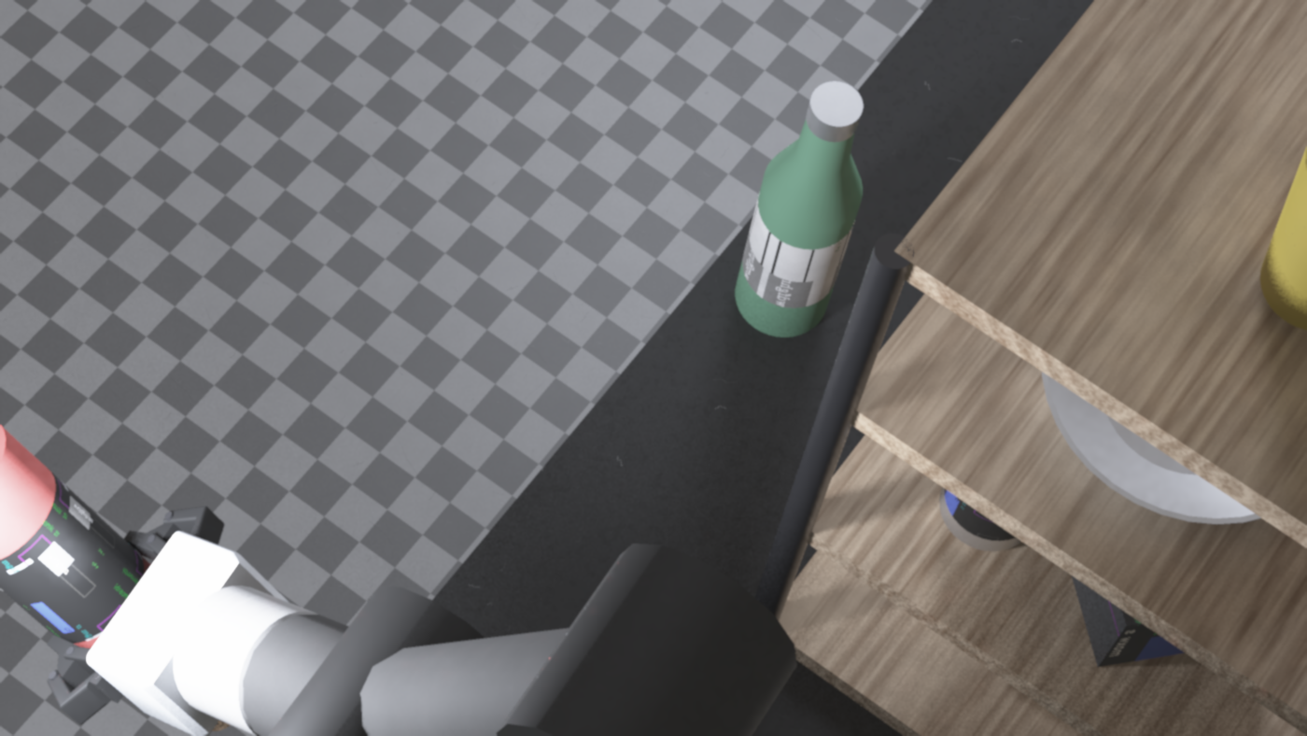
How far back from the lens is the spot at (1186,272)?
=> About 122 centimeters.
Report the depth value at the spot at (789,608).
=> I'd say 163 centimeters.
Between the spot at (1287,82) and the bottle located at (803,219), what's the distance?
=> They're about 39 centimeters apart.
Can you tell how far the bottle located at (803,219) is from the camera?
=> 160 centimeters, roughly.
how far the spot at (66,409) from the spot at (1186,272)
=> That's roughly 147 centimeters.
